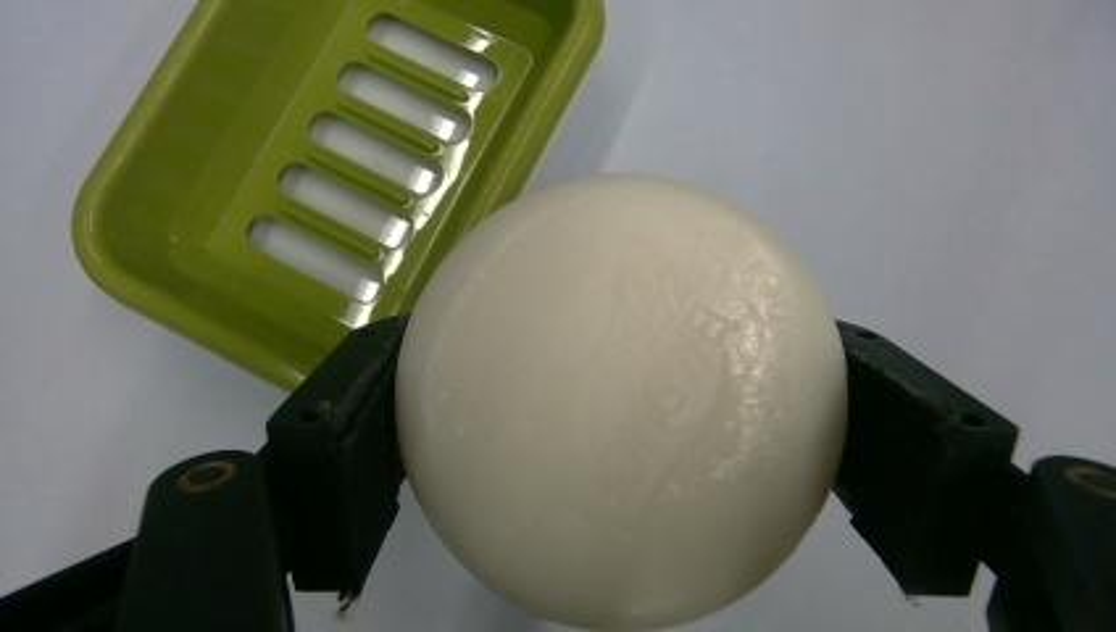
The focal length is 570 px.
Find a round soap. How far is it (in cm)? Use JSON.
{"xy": [622, 385], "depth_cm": 7.4}
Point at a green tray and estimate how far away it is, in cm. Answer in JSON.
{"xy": [343, 122], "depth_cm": 17.1}
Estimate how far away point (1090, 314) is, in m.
0.172
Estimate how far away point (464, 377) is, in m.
0.076
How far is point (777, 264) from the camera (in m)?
0.079
